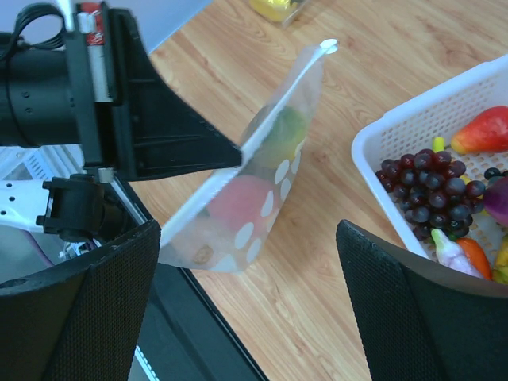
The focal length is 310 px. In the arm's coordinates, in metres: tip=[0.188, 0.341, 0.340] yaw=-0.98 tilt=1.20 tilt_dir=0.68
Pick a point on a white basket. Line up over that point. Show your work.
White basket: at (438, 113)
Where the gripper would land: (296, 272)
Offset right in the picture ≈ 0.200 m
Offset up in the picture ≈ 0.194 m
Picture right, in the arm's axes = (cos(yaw), sin(yaw)) = (cos(-0.98), sin(-0.98)) = (0.557, -0.830)
Picture up, in the arm's axes = (-sin(yaw), cos(yaw)) = (0.830, 0.557)
Move = offset right * picture right + offset up * picture up = 0.200 * (0.557, -0.830) + 0.194 * (0.830, 0.557) = (0.272, -0.058) m
Goal = tip + move = (0.188, 0.341) + (0.272, -0.058) = (0.460, 0.283) m
Distance to move = sqrt(0.272^2 + (-0.058)^2) = 0.278 m
Lined up before moving (within 0.02 m)? 0.278 >= 0.02, so no
